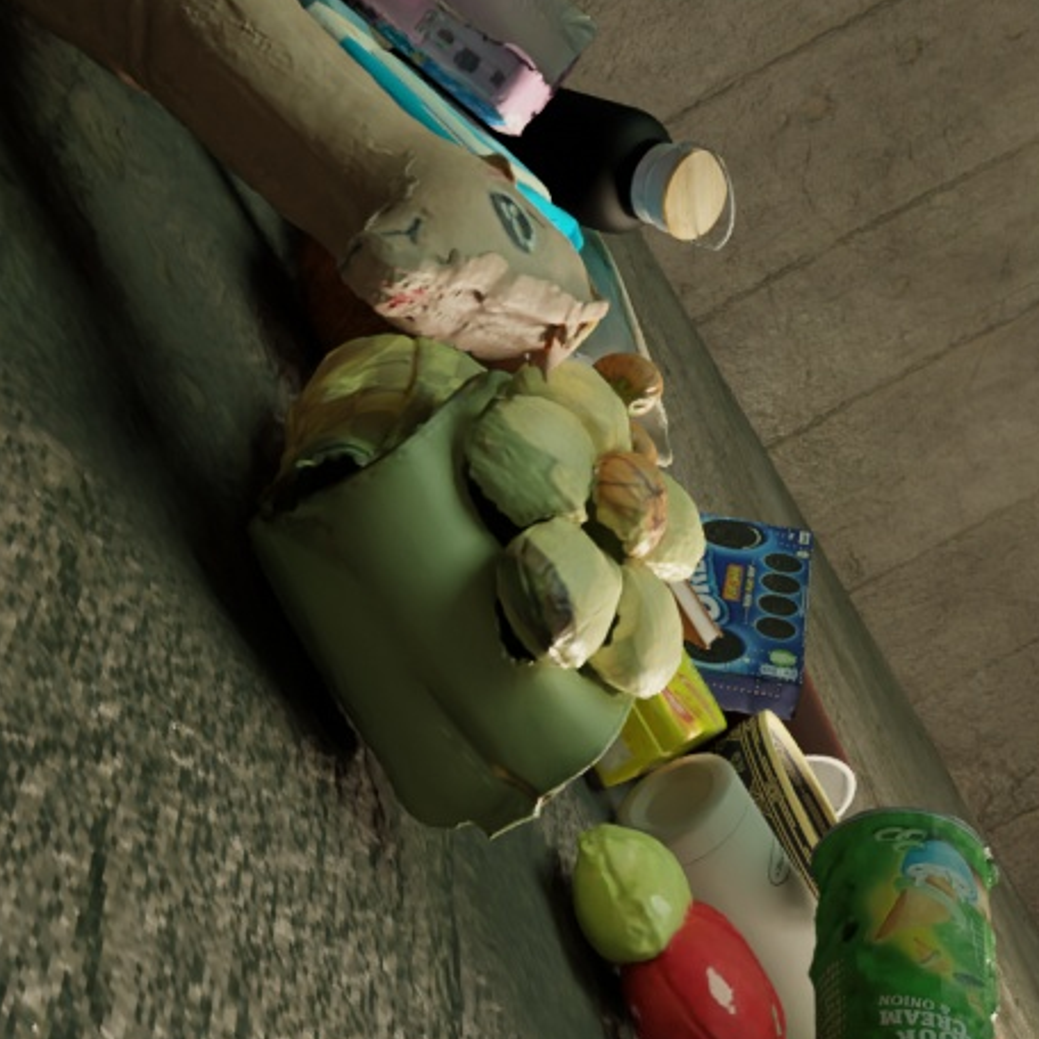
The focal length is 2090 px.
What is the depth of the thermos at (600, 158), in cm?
101.7
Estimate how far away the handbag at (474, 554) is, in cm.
59.5
